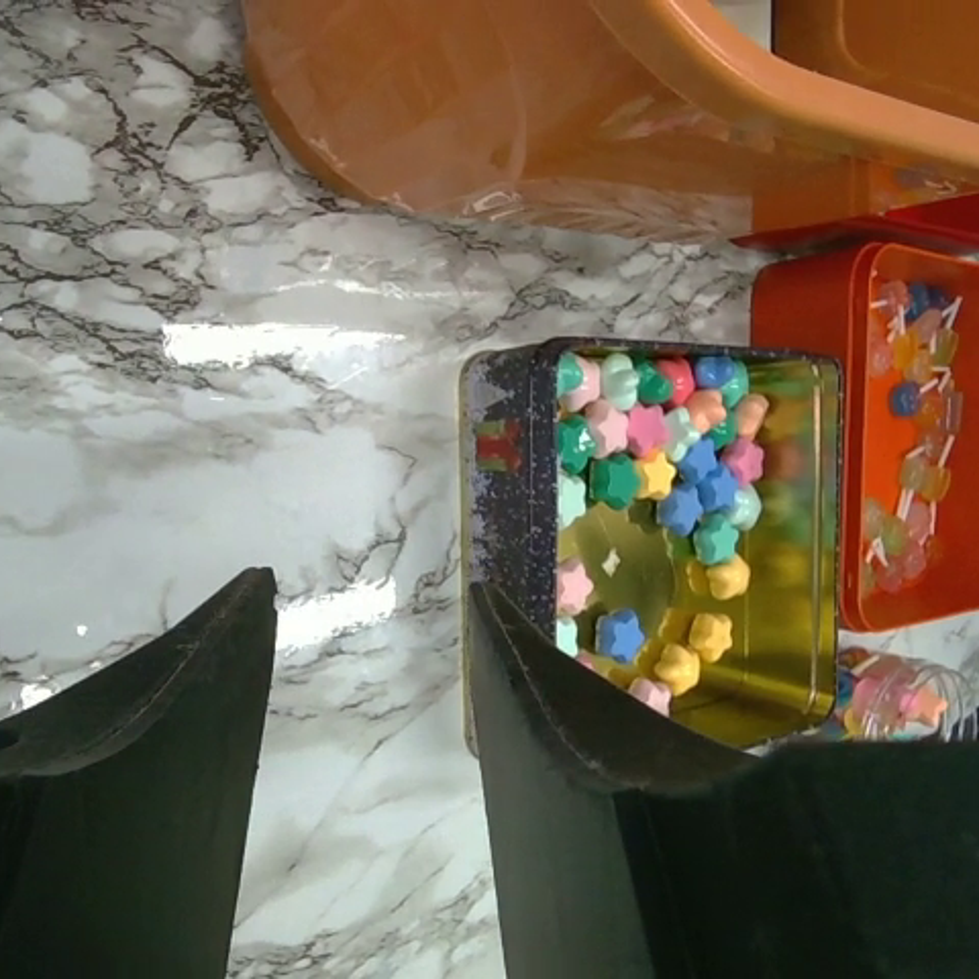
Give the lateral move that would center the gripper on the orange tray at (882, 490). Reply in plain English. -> The left/right displacement of the orange tray at (882, 490) relative to the tool tip is 29.2 cm to the right.
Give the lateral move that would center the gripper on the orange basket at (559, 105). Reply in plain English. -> The left/right displacement of the orange basket at (559, 105) relative to the tool tip is 4.1 cm to the right.
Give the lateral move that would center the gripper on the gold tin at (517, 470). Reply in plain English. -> The left/right displacement of the gold tin at (517, 470) relative to the tool tip is 4.8 cm to the right.
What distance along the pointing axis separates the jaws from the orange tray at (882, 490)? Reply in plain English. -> To be level with the orange tray at (882, 490), the gripper must still advance 22.4 cm.
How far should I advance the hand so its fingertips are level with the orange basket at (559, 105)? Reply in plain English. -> The approach depth from the fingertips to the orange basket at (559, 105) is about 9.7 cm.
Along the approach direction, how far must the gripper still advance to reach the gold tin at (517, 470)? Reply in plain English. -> Depth-wise, along the approach, the gold tin at (517, 470) lies in front of the fingers by 11.1 cm.
